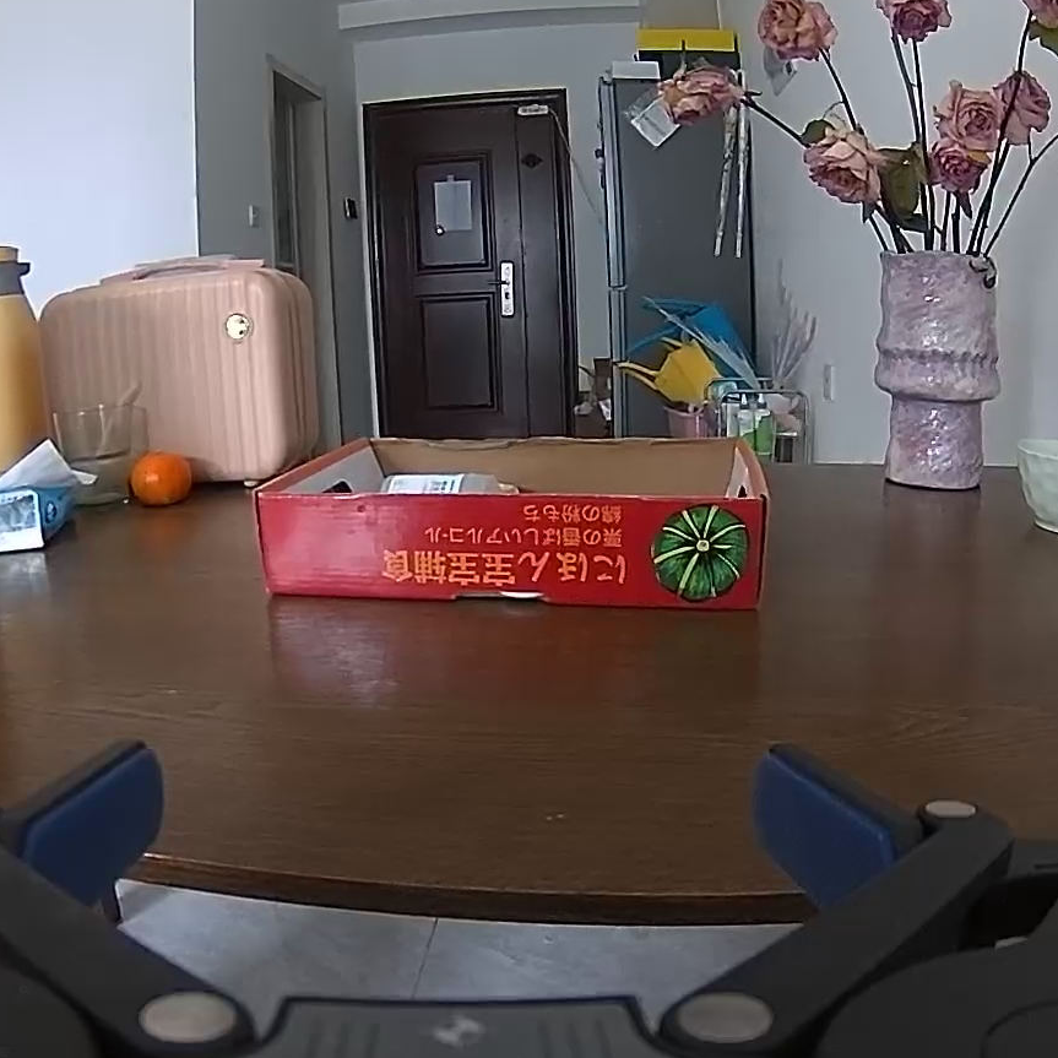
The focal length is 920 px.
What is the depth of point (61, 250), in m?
3.044
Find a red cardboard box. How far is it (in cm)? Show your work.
Pixel: (605, 521)
Edges: (257, 518), (764, 525)
Span in the image = √((764 − 257)² + (525 − 518)²) = 507 px
Actual span ≈ 31.4 cm
Distance from the camera = focal length × actual span / span in the image = 920 × 31.4 / 507 = 57.0 cm
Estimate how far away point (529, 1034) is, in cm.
5.2
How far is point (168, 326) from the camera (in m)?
0.915
